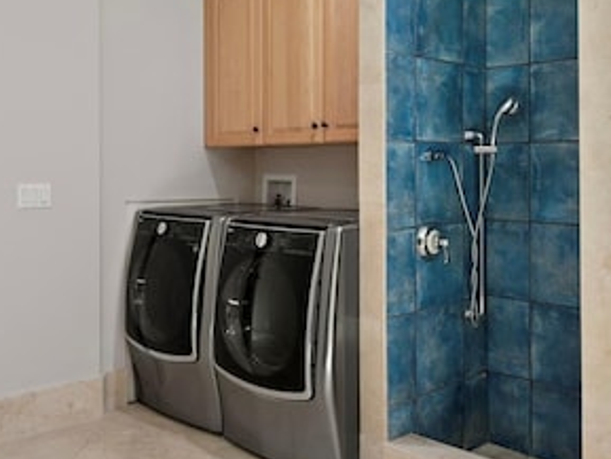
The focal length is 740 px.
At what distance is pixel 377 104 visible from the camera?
2698mm

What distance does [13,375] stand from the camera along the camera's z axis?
3387 mm

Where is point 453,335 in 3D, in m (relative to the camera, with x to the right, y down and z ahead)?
(0.60, 0.42, 3.07)

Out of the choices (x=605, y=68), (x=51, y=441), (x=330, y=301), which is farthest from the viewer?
(x=51, y=441)

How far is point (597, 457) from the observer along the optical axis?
2.27 metres

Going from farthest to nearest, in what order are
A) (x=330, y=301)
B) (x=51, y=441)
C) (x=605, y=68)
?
1. (x=51, y=441)
2. (x=330, y=301)
3. (x=605, y=68)

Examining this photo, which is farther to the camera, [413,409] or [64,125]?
[64,125]

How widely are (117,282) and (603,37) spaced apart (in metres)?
2.60

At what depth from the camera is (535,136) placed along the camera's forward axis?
2.97m

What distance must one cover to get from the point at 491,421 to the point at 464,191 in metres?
1.01

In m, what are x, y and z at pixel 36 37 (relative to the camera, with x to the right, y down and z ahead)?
(-1.23, -0.89, 3.32)

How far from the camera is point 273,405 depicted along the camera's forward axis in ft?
10.1

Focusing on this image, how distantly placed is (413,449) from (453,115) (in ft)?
4.23

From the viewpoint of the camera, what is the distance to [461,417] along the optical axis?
124 inches

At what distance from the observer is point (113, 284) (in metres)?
3.76

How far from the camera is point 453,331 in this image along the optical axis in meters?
3.07

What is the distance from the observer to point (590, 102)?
2183 mm

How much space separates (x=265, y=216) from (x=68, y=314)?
1084mm

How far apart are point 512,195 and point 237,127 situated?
1.55 meters

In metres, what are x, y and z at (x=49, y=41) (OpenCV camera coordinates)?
(-1.19, -0.88, 3.36)

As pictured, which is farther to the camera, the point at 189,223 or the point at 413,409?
the point at 189,223

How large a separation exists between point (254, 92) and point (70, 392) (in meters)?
1.71
